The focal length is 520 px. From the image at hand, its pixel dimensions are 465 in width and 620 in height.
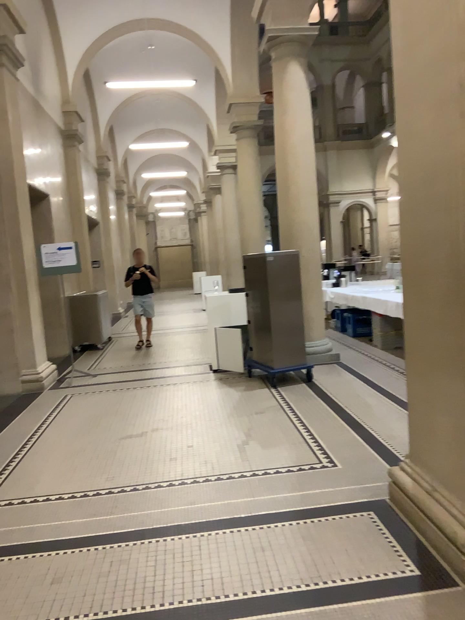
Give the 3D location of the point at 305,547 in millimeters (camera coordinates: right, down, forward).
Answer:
(352, 1174, 2537)

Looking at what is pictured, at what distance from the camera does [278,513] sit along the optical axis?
2.89m

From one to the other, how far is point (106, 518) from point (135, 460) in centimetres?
85

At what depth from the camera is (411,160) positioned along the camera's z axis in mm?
2533

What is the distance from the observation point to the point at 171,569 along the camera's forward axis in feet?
7.99

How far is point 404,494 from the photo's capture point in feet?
8.95

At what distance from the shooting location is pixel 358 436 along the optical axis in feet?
13.1

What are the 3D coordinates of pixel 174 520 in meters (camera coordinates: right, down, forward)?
(-0.33, 1.19, 2.90)

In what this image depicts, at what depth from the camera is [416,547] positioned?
247 cm

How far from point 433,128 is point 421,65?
34 centimetres

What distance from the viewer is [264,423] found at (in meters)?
4.47

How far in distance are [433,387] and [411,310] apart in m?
0.41

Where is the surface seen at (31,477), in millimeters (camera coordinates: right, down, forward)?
(-1437, 1202, 3676)

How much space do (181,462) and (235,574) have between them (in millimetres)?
1418

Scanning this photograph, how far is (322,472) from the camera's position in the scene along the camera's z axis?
11.1 feet

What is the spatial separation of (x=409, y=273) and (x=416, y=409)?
2.31ft

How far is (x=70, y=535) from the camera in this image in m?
2.83
